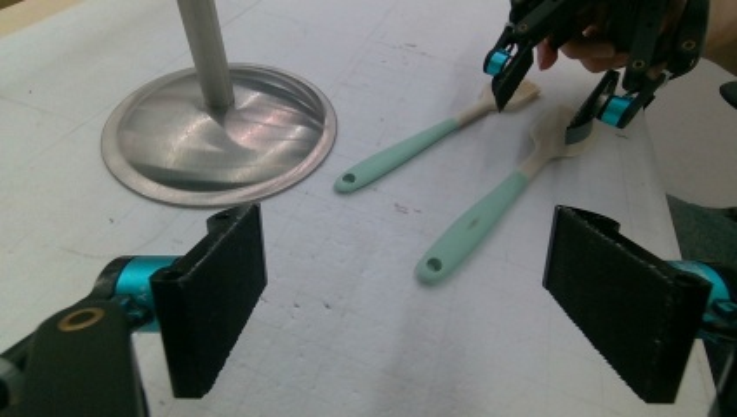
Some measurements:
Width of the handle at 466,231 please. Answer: Roughly 0.017 m.
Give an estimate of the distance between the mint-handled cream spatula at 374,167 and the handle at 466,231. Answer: Roughly 0.068 m.
